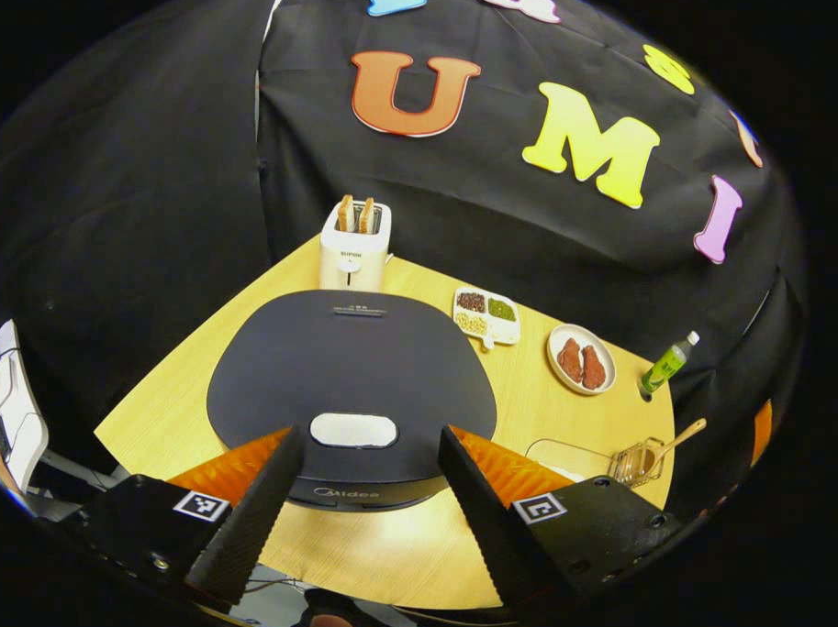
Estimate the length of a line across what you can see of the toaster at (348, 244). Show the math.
Real span ≈ 10.6 cm
Edges: (321, 243), (388, 246)
Span in the image = √((388 − 321)² + (246 − 243)²) = 67 px
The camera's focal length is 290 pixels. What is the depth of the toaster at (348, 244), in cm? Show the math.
Depth = focal length × real span ÷ span in the image = 290 × 10.6 ÷ 67 = 45.9 cm
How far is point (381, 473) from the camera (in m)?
0.14
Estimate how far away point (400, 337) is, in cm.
24.4
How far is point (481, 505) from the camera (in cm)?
8.2
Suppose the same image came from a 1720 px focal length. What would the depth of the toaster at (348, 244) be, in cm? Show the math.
Depth = focal length × real span ÷ span in the image = 1720 × 10.6 ÷ 67 = 272.1 cm
